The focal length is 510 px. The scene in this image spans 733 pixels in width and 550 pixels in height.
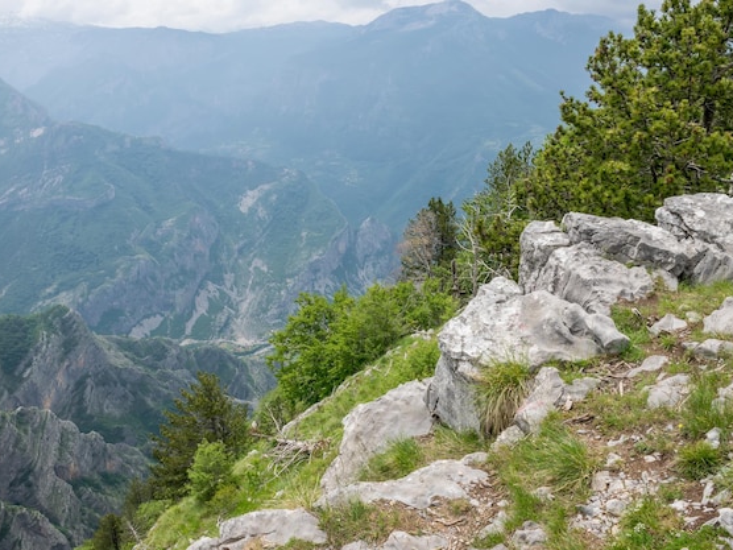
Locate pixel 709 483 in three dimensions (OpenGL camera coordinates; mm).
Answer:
(4574, -2773, -6694)

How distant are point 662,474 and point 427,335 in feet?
67.7

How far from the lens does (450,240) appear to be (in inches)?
2238

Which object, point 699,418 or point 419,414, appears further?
point 419,414

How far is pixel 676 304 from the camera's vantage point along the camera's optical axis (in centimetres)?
1187

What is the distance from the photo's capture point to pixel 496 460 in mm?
9044

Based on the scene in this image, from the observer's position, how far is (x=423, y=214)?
55.9m

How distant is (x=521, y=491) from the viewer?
7884 mm

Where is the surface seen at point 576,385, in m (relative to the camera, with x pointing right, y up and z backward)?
(4.04, -2.13, -9.72)

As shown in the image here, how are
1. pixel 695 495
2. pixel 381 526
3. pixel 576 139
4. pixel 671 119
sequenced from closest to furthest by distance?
pixel 695 495
pixel 381 526
pixel 671 119
pixel 576 139

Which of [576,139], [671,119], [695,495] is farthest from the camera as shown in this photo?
[576,139]

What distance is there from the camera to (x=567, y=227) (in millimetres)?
16288

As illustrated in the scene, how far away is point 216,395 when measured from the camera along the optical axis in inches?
1506

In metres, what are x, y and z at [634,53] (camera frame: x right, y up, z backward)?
(10.75, 8.86, -20.21)

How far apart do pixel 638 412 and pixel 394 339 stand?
23.8 meters

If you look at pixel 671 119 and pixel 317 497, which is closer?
pixel 317 497

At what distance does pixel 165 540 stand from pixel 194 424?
18250mm

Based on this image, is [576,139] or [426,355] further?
[576,139]

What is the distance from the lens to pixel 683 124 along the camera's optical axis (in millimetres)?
18343

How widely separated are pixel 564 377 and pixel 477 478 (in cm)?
273

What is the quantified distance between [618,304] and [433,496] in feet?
23.2

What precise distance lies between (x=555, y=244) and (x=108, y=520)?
62532 millimetres

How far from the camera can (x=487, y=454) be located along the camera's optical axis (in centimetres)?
948
